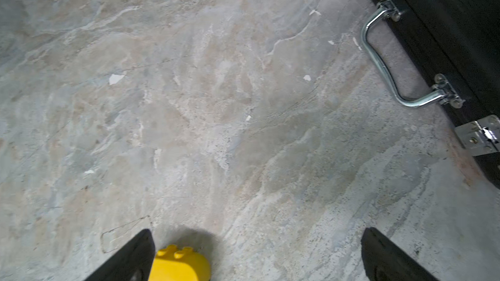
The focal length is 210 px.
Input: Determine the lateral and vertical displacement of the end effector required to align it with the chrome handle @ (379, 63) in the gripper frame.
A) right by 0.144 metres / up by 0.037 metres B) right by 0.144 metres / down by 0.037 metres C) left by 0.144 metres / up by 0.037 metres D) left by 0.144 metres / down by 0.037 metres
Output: A) right by 0.144 metres / up by 0.037 metres
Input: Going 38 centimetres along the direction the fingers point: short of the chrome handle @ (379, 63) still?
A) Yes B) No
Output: B) No
